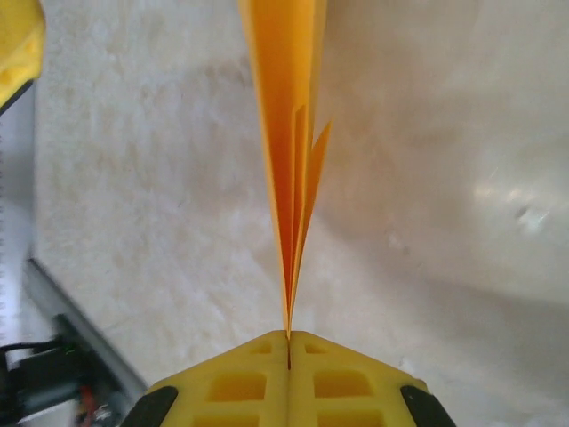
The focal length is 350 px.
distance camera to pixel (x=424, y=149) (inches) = 5.7
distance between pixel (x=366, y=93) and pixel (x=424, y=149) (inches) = 1.5
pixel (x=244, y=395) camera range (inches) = 2.9
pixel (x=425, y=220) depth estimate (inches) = 5.7
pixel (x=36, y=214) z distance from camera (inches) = 22.6
